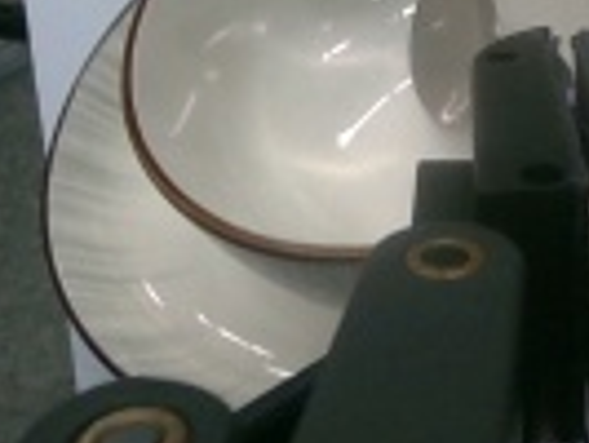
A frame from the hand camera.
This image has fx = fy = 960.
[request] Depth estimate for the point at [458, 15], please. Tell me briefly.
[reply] Around 8.6 inches.
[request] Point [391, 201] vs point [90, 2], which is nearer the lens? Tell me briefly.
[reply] Point [391, 201], it seems.
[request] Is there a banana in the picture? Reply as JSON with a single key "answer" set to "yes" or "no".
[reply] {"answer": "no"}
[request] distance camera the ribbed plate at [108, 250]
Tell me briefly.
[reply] Looks like 9.6 inches.
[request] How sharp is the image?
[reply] Soft and somewhat blurry
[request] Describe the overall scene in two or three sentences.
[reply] Pale, glossy dishes with thin brown rims are stacked together, with the upper one sitting inside a wider one that has a ribbed edge. Dark gripper parts with brass-coloured rings at their joints cover the lower and right side of the view. A strip of white surface and a dark grey area show at the left.
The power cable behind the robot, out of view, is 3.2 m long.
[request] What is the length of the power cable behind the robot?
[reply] The power cable is 3.2 m long.
